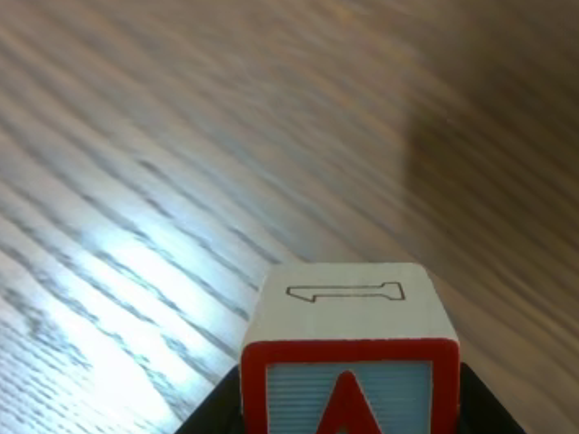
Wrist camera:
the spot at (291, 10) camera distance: 151 mm
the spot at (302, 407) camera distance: 74 mm
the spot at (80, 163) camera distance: 168 mm
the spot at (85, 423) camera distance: 186 mm
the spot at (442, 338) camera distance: 73 mm
